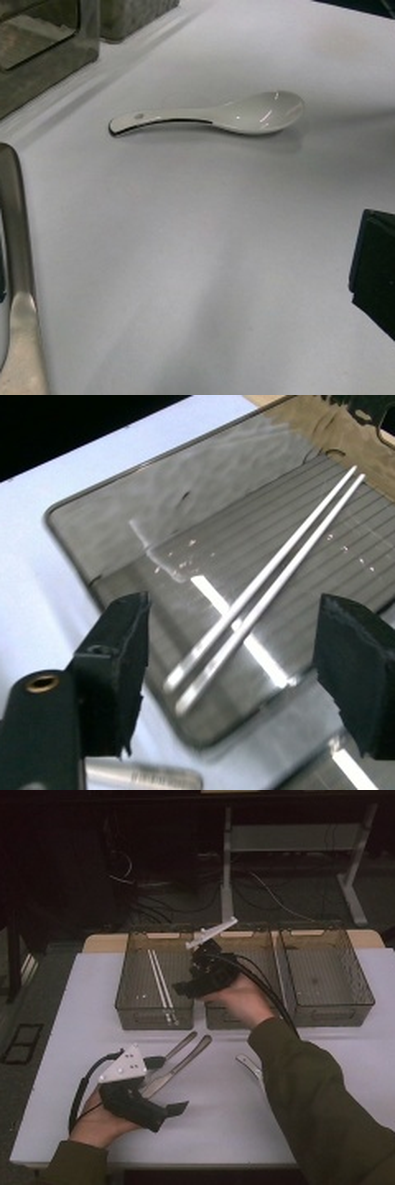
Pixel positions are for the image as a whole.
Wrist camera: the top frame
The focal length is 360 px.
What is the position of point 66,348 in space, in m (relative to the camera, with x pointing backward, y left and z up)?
(-0.138, 0.053, -0.061)

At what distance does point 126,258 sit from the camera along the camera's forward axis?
17.3 cm

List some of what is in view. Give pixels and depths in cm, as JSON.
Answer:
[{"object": "glossy white soup spoon", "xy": [222, 117], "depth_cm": 26.3}, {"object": "desk", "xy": [222, 272], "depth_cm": 18.0}]

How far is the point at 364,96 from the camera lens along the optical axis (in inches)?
13.29

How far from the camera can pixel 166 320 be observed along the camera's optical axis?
6.16 inches

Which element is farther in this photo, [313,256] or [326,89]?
[326,89]

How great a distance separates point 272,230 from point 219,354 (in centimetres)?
7.8

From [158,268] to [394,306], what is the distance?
0.111 meters

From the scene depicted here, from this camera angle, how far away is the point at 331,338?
169mm

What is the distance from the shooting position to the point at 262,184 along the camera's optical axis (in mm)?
231

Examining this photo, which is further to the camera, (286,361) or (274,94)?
(274,94)

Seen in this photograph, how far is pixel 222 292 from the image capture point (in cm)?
17.2

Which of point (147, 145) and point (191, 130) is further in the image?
point (191, 130)

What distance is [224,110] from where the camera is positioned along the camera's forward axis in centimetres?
26.7

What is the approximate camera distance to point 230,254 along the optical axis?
7.42 inches

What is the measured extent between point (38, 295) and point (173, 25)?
32.5cm

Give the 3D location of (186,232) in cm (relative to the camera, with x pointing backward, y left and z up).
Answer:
(-19.2, 0.6, -1.9)

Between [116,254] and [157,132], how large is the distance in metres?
0.104
